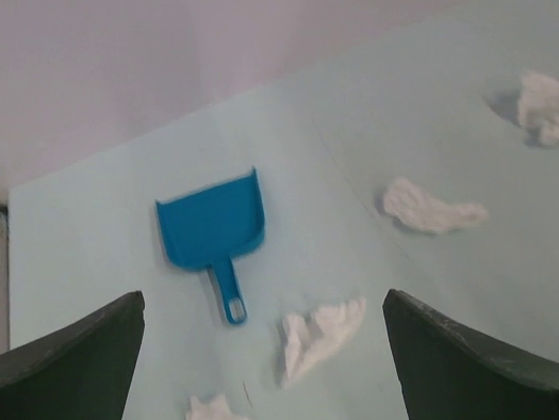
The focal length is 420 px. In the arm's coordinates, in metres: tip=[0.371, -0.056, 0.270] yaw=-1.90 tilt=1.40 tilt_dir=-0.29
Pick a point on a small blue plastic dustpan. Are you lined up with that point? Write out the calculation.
Small blue plastic dustpan: at (213, 229)
Where the gripper would land if it went straight down: (330, 405)
Gap right in the image ≈ -0.116 m
Gap up in the image ≈ 0.193 m
Image right, in the arm's axes = (cos(yaw), sin(yaw)) = (cos(-1.90), sin(-1.90)) = (-0.323, -0.946)
Image up, in the arm's axes = (-sin(yaw), cos(yaw)) = (0.946, -0.323)
Move = gap right * image right + gap up * image up = -0.116 * (-0.323, -0.946) + 0.193 * (0.946, -0.323) = (0.220, 0.047) m
New position = tip + move = (0.371, -0.056) + (0.220, 0.047) = (0.591, -0.009) m
Length of the move = sqrt(0.220^2 + 0.047^2) = 0.225 m
Lined up (within 0.02 m)? 0.225 >= 0.02, so no
